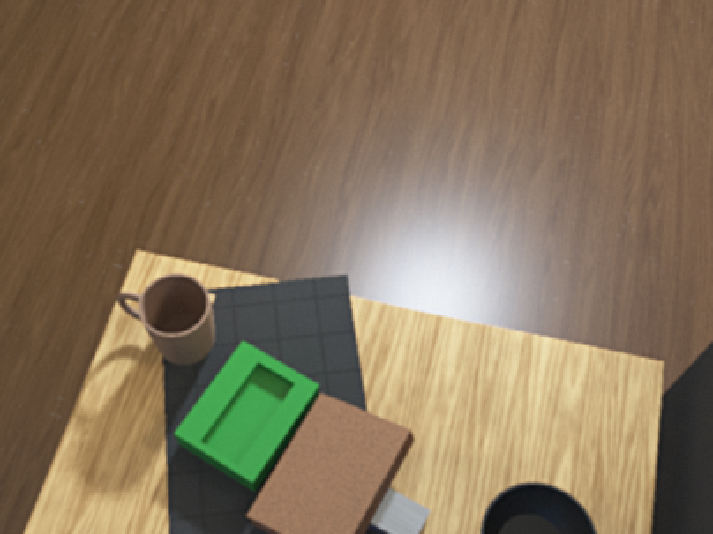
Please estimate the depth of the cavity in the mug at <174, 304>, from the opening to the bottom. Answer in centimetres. 9
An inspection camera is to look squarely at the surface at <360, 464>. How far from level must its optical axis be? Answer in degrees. 75
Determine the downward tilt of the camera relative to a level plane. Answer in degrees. 60
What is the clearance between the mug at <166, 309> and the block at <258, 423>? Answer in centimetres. 4
